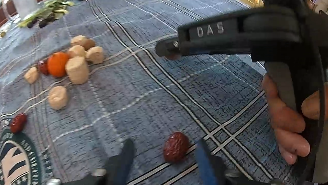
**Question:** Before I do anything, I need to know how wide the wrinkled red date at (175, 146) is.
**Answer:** 0.020 meters

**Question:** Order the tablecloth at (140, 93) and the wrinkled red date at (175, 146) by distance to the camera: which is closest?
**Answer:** The wrinkled red date

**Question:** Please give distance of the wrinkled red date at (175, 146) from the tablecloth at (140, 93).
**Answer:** 0.071 meters

